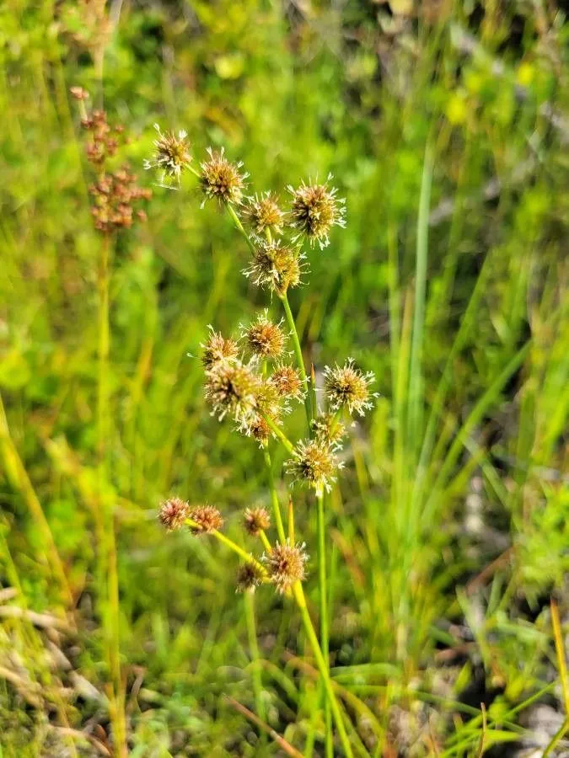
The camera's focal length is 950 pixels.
the spiky flower head at column 317, row 211 width, estimated (inches): 0.4
bigger in real life the brown seed cluster at column 110, row 183 or the clustered flower head group at column 267, row 358: clustered flower head group
the brown seed cluster at column 110, row 183 depth value (inches): 8.0
depth to the spiky flower head at column 317, row 211 (inches): 6.7
